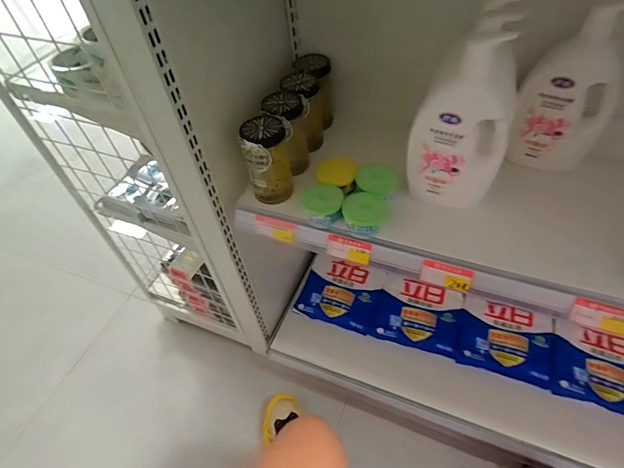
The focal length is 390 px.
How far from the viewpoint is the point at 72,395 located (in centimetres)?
115.1

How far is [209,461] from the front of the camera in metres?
0.974

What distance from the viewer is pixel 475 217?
72.9 cm

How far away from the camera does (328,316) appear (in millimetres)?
1038

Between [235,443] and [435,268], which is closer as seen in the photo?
[435,268]

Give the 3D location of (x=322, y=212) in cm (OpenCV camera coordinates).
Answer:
(1.7, -3.5, 63.6)

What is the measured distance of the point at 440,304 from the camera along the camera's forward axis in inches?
40.68

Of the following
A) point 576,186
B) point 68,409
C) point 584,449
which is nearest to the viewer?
point 576,186

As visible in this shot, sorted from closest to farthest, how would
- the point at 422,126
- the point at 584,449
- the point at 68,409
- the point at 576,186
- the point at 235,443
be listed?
the point at 422,126 < the point at 576,186 < the point at 584,449 < the point at 235,443 < the point at 68,409

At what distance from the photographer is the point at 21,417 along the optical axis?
112.2cm

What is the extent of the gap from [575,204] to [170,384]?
3.644 ft

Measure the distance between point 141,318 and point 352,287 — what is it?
28.67 inches

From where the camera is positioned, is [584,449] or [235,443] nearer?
[584,449]

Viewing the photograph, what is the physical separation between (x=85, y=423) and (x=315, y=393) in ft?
2.193

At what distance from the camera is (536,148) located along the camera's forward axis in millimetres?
641

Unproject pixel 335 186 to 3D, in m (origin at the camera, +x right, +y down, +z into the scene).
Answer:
(0.038, -0.076, 0.623)

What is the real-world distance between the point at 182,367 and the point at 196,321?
0.149 meters

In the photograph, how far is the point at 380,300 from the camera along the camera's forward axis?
1.047 m

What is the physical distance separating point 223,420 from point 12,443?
60.3cm

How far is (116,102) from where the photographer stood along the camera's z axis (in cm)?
58.0

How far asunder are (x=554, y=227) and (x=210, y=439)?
3.054 feet

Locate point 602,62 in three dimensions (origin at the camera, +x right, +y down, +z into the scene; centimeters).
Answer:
(39.9, -23.6, 53.8)
